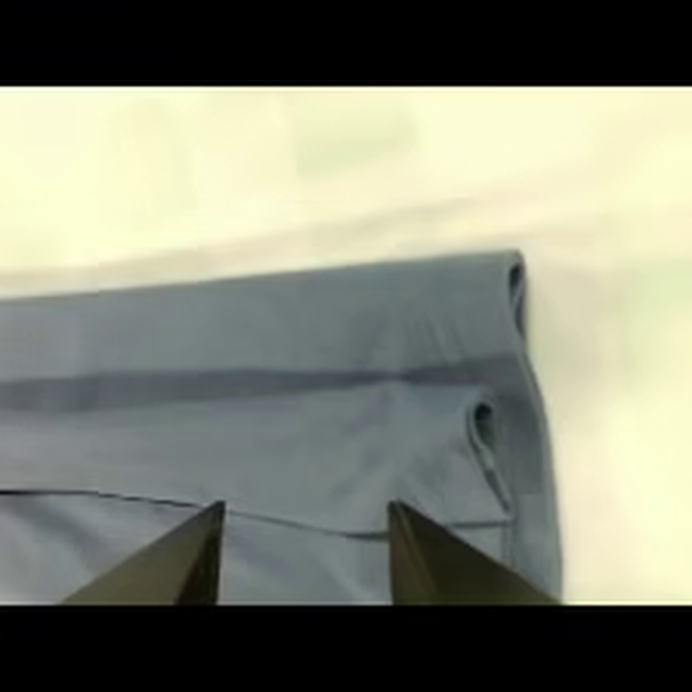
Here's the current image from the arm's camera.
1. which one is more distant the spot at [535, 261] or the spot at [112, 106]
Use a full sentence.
Of the spot at [535, 261] and the spot at [112, 106], the one farther from the camera is the spot at [112, 106].
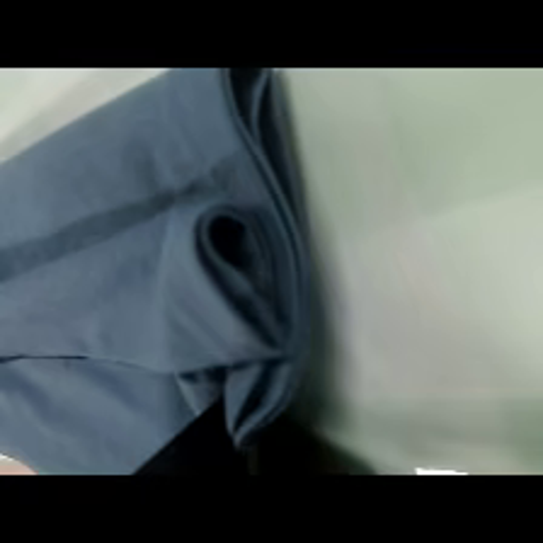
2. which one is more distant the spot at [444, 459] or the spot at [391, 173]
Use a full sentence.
Of the spot at [444, 459] and the spot at [391, 173], the one farther from the camera is the spot at [444, 459].
